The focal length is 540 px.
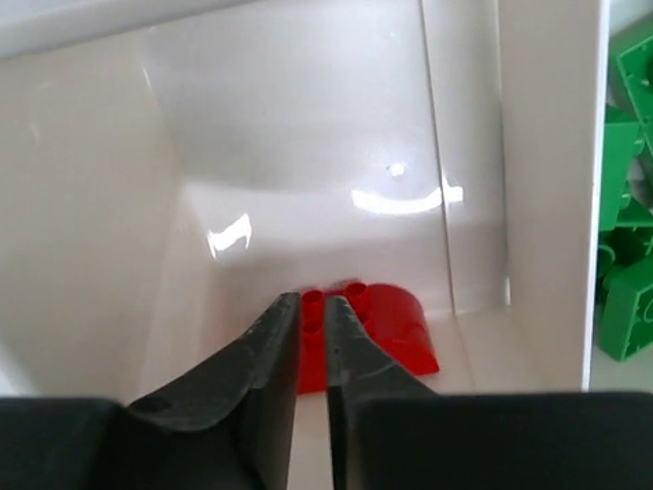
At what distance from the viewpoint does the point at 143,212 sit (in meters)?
0.151

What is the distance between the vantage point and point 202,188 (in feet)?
0.594

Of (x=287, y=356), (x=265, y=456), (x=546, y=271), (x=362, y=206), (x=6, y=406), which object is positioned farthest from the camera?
(x=362, y=206)

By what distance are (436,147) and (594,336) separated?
8.2cm

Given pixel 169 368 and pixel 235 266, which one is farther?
pixel 235 266

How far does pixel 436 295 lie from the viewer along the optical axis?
0.678 feet

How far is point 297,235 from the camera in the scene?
19.1 cm

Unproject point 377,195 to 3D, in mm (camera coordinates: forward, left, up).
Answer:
(183, -18, 17)

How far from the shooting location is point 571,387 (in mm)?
141

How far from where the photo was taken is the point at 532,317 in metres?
0.171

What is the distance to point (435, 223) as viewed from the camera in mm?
188

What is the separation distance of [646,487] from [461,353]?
162 mm

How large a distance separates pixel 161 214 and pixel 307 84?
0.194 feet

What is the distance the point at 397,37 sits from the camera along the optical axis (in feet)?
0.513

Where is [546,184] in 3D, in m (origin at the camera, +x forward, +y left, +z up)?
(0.139, -0.058, 0.016)

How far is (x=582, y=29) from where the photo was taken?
10.3 cm

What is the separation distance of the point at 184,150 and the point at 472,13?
0.097 metres

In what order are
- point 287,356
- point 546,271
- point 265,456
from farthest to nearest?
point 546,271
point 287,356
point 265,456

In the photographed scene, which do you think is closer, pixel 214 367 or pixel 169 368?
pixel 214 367

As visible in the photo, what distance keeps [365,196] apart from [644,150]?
87 mm

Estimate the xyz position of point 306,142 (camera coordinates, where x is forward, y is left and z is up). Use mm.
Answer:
(173, 6, 33)

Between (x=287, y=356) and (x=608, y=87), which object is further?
(x=608, y=87)

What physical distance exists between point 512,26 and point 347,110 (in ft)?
0.173
